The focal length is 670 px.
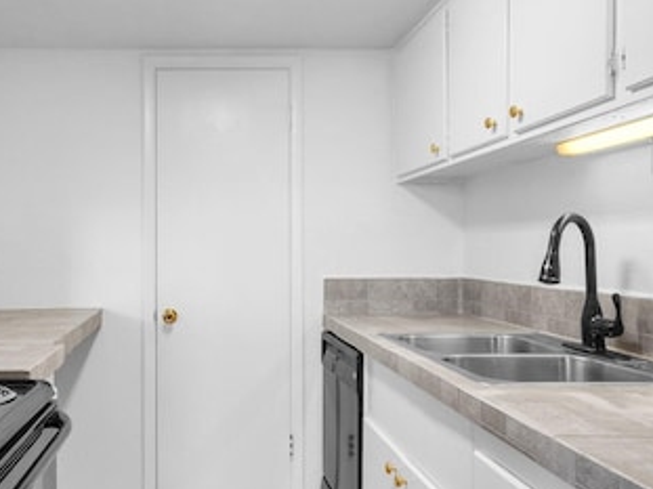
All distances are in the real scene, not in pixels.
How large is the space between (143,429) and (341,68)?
77.1 inches

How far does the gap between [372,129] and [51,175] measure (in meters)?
1.55

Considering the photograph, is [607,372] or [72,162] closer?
[607,372]

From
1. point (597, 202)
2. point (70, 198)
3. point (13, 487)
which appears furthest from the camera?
point (70, 198)

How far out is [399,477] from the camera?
199 cm

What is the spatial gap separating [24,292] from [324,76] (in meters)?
1.77

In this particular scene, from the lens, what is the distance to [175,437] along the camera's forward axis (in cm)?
309

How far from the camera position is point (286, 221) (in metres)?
3.20

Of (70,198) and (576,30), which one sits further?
(70,198)

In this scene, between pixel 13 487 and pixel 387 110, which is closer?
pixel 13 487

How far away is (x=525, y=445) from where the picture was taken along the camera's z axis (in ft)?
3.89

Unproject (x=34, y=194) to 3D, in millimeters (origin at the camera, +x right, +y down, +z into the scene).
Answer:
(-1392, -241, 2991)

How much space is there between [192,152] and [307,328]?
1004 millimetres

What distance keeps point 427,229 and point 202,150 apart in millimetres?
1133

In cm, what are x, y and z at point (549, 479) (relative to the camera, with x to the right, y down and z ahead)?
(35, 38, 118)

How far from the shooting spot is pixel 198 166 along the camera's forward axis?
10.2ft

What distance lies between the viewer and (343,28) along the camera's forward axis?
115 inches

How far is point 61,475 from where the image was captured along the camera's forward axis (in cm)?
297

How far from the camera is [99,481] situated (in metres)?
3.01

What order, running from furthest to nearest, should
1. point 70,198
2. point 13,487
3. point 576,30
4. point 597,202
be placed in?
point 70,198 → point 597,202 → point 576,30 → point 13,487

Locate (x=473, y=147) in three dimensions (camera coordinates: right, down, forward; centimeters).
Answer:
(47, -32, 234)

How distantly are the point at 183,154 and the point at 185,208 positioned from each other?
0.26m

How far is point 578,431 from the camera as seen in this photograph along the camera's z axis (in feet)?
3.76
